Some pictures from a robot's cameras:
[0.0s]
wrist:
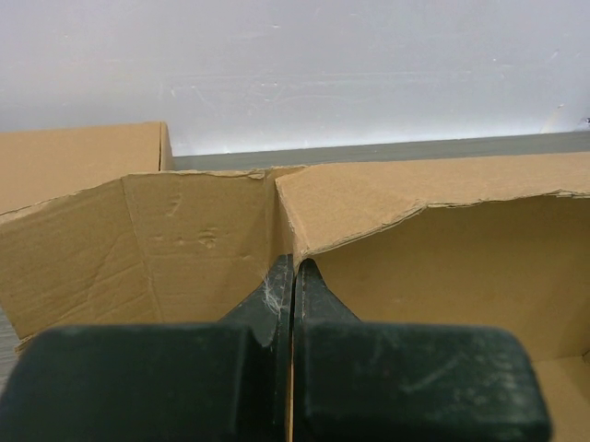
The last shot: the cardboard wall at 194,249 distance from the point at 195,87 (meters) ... 0.34
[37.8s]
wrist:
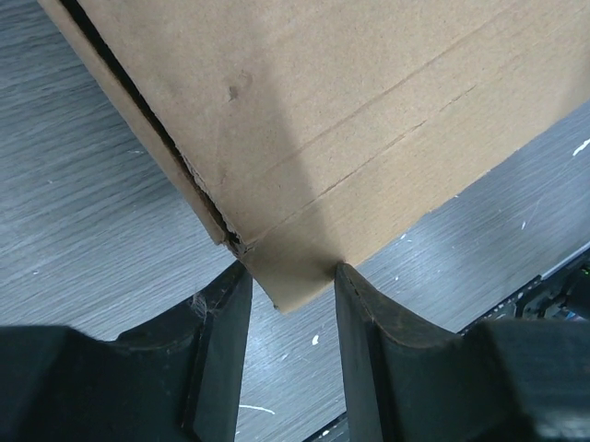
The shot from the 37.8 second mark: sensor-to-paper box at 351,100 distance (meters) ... 0.11
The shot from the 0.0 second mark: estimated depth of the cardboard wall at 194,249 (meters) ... 0.19
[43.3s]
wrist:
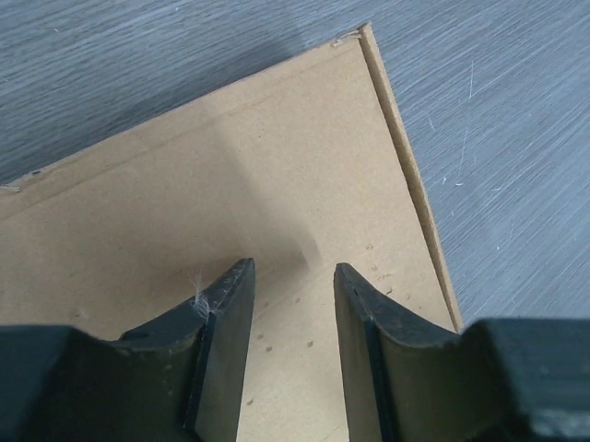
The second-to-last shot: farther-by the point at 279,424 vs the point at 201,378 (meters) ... 0.22
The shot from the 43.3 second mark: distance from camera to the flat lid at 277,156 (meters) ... 0.14
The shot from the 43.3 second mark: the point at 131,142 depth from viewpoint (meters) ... 0.12
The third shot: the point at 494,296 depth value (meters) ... 0.33
